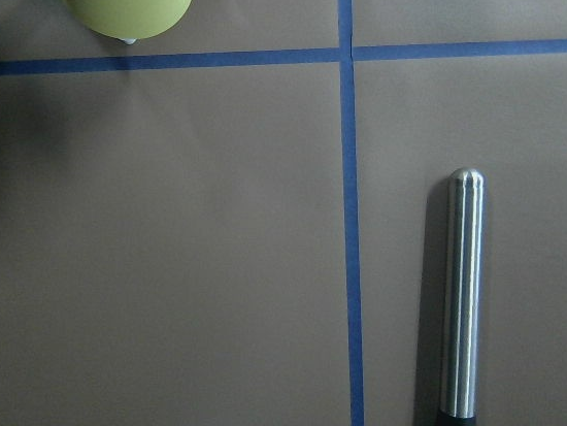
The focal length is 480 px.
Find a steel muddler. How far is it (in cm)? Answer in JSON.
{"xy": [463, 292], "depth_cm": 33.8}
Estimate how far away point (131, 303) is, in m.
0.35
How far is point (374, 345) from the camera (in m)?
0.35
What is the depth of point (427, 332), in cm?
35.1
